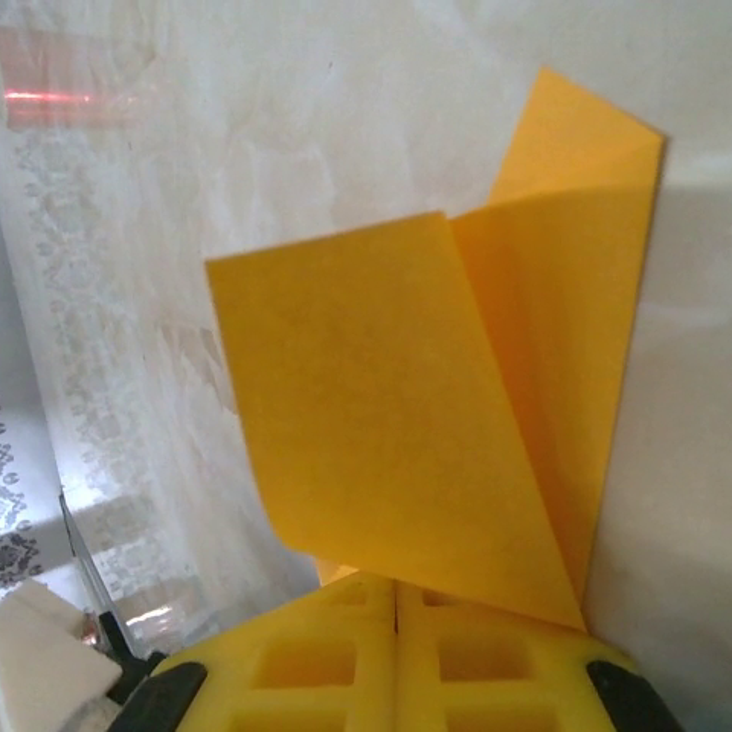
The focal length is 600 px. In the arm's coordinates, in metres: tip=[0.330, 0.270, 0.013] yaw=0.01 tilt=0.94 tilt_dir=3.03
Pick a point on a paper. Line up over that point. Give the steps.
Paper: at (363, 397)
Where the gripper would land: (423, 585)
Error right in the picture ≈ 0.009 m, ignoring height (the point only appears left of the landing spot because of the viewpoint)
Error up in the picture ≈ 0.040 m
Picture right, in the arm's axes = (cos(yaw), sin(yaw)) = (cos(0.01), sin(0.01)) = (1.000, 0.010)
Picture up, in the arm's axes = (-sin(yaw), cos(yaw)) = (-0.010, 1.000)
Move = error right × picture right + error up × picture up = 0.009 × (1.000, 0.010) + 0.040 × (-0.010, 1.000) = (0.009, 0.040) m
New position = tip + move = (0.330, 0.270) + (0.009, 0.040) = (0.339, 0.310) m
Distance to move = √(0.009² + 0.040²) = 0.041 m
Lined up already (within 0.02 m)? 0.041 ≥ 0.02, so no
